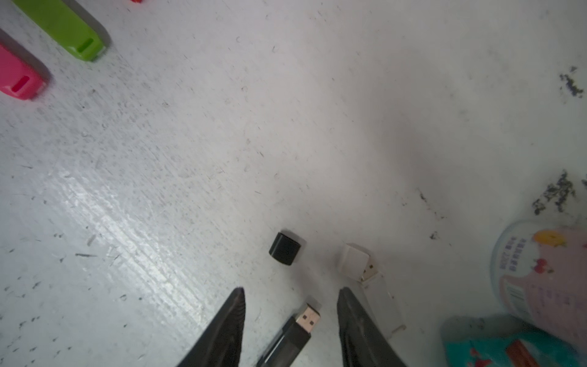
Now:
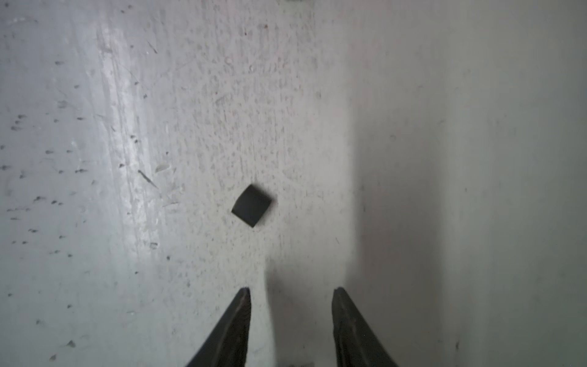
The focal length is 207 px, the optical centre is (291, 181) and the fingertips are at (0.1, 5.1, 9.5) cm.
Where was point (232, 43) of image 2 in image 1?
[79, 120]
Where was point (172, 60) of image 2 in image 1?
[46, 163]
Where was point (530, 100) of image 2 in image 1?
out of view
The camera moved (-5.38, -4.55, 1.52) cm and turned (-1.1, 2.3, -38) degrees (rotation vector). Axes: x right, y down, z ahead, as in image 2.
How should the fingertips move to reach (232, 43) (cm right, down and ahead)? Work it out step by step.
Same point in image 1: (79, 120)
Lens distortion: small
Corrected for the turn = (79, 120) rotated by (1.1, -2.3, 38) degrees = (149, -13)
Parallax in x = 149 - 232 = -83 px
Pixels from centre = 149 - 291 = -142 px
Depth = (focal length × move right - pixels from centre × move ahead) / parallax = (207 × (-5.38) - (-142) × 1.52) / (-83) = (-1113.66 - (-215.84)) / (-83) = -897.82 / (-83) = 10.8 cm
Right of the camera ≈ -3.1 cm
Down from the camera ≈ -6.8 cm
Offset = (right, down, depth) - fingertips = (-3.1, -6.8, 10.8) - (0.1, 5.1, 9.5) = (-3.2, -11.9, 1.3) cm
Is that point where the fingertips would close? no
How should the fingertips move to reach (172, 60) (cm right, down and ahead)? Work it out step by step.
Same point in image 1: (46, 163)
Lens distortion: small
Corrected for the turn = (46, 163) rotated by (1.1, -2.3, 38) degrees = (92, 0)
Parallax in x = 92 - 172 = -80 px
Pixels from centre = 92 - 291 = -199 px
Depth = (focal length × move right - pixels from centre × move ahead) / parallax = (207 × (-5.38) - (-199) × 1.52) / (-80) = (-1113.66 - (-302.48)) / (-80) = -811.18 / (-80) = 10.1 cm
Right of the camera ≈ -5.8 cm
Down from the camera ≈ -5.6 cm
Offset = (right, down, depth) - fingertips = (-5.8, -5.6, 10.1) - (0.1, 5.1, 9.5) = (-5.9, -10.7, 0.6) cm
Is that point where the fingertips would close? no
